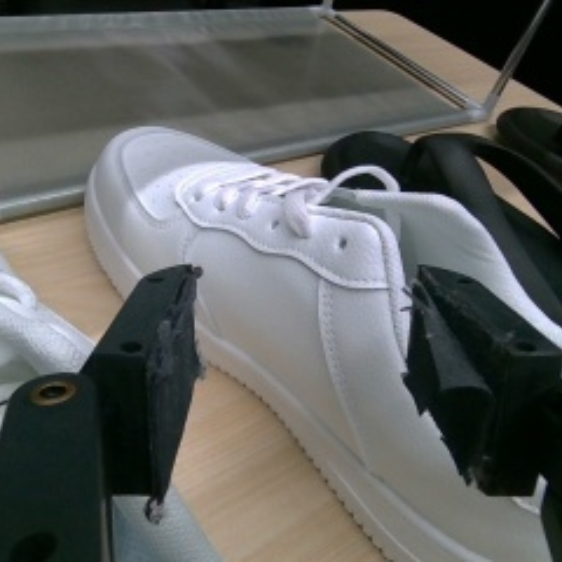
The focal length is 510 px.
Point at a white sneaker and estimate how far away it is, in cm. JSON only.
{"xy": [291, 242], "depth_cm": 17.6}
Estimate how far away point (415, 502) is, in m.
0.167
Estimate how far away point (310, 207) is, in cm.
17.6
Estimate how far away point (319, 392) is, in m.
0.178
